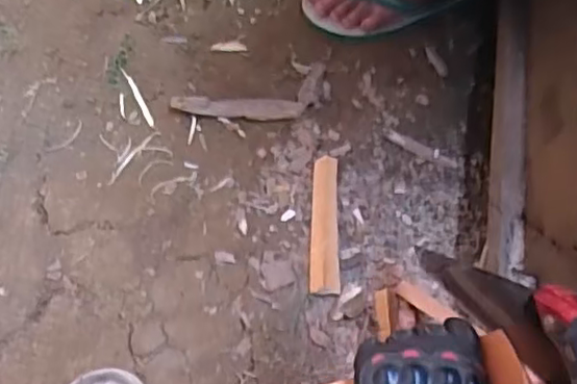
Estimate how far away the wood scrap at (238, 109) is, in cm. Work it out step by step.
Opposite edges: (170, 106), (303, 111)
Real span ~ 17.3 cm
Span in the image = sqrt((303 - 170)**2 + (111 - 106)**2) = 133 px
Focal length ~ 670 px
Distance = focal length * real span / span in the image = 670 * 17.3 / 133 = 87.2 cm
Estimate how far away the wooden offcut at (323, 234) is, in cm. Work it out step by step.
Opposite edges: (324, 155), (324, 294)
Real span ~ 16.9 cm
Span in the image = 294 - 155 = 139 px
Distance = focal length * real span / span in the image = 670 * 16.9 / 139 = 81.5 cm
